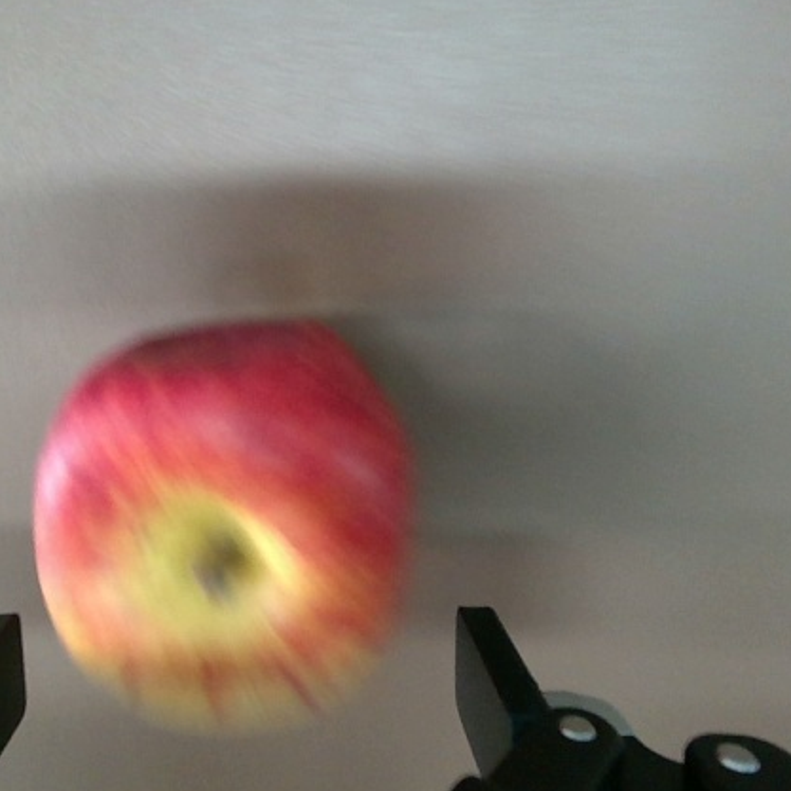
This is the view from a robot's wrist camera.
(1) how much do i slide the jaws over and up or down so they're lined up on the apple
1: left: 0.000 metres; down: 0.041 metres
2: left: 0.000 metres; up: 0.041 metres
Solution: 2
